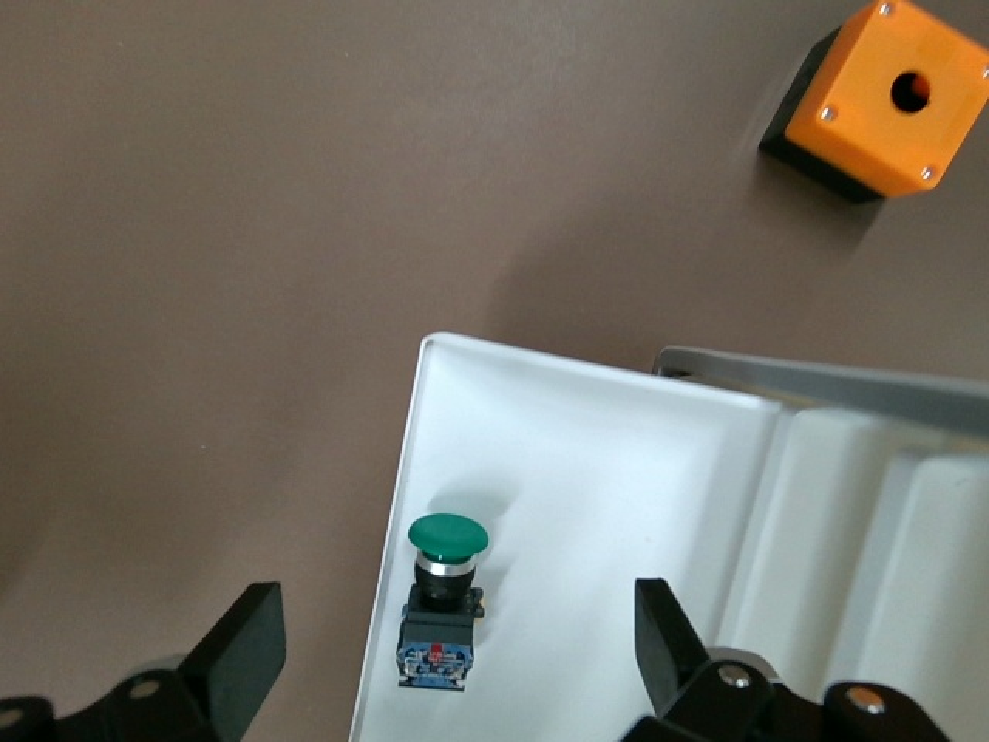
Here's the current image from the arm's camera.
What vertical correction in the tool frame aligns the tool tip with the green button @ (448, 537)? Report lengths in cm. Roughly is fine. Down: 3 centimeters
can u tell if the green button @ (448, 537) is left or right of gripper Left
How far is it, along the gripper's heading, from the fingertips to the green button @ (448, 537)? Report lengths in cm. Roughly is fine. 11 centimeters
